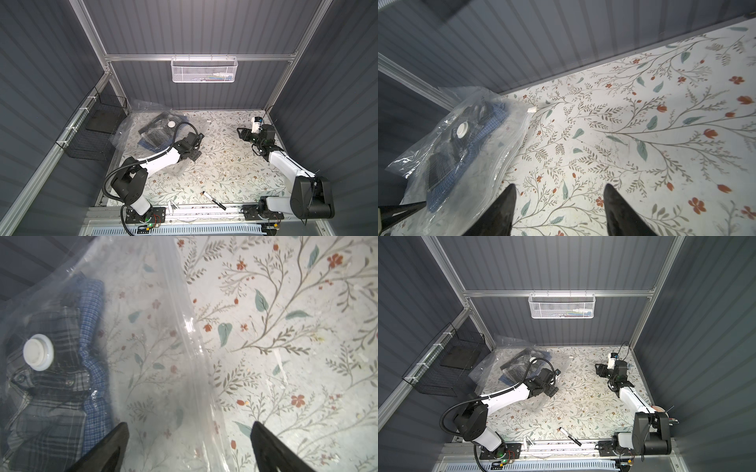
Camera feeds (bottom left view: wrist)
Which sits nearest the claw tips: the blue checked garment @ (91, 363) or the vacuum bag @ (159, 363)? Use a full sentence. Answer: Among the blue checked garment @ (91, 363) and the vacuum bag @ (159, 363), the end effector's fingertips are closer to the vacuum bag.
